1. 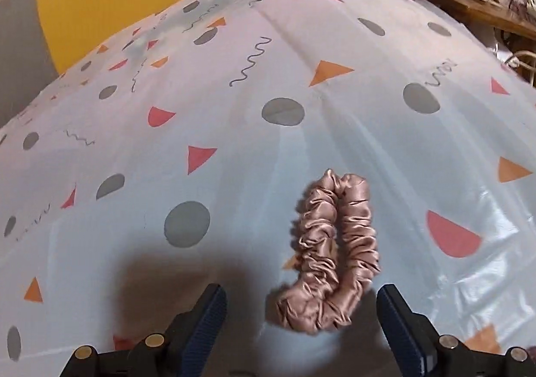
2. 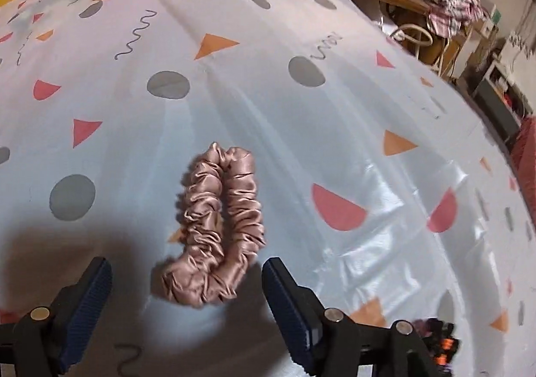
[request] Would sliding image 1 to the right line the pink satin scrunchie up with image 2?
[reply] no
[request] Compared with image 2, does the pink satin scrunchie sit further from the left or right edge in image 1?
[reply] left
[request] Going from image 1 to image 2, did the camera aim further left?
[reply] no
